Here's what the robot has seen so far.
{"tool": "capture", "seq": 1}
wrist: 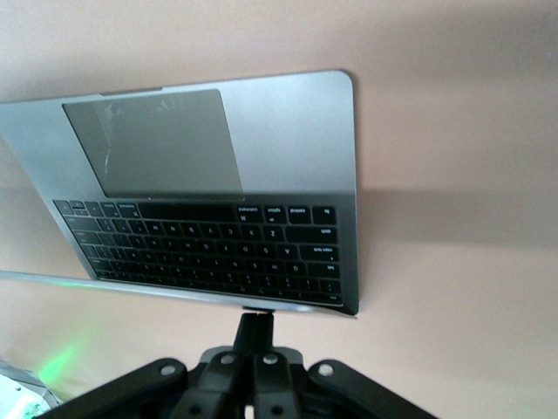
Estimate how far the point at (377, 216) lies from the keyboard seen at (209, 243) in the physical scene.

It's about 5.7 inches.

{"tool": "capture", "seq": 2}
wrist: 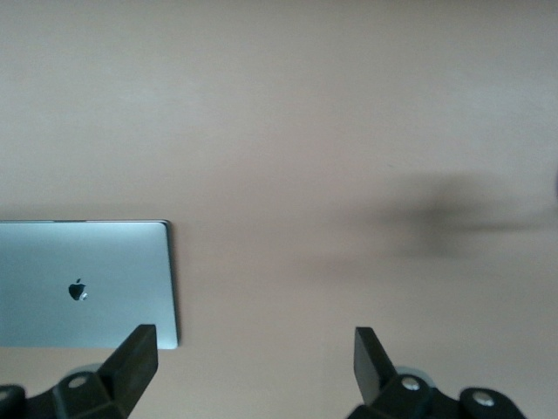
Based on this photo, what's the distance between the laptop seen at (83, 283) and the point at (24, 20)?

That's roughly 15.2 inches.

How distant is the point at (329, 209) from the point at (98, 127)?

14.0 inches or so.

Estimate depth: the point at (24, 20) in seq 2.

Maybe 18.4 inches.

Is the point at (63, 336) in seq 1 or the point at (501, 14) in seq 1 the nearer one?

The point at (501, 14) in seq 1 sits closer.

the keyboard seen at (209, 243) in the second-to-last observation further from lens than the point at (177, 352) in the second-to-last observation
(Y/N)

N

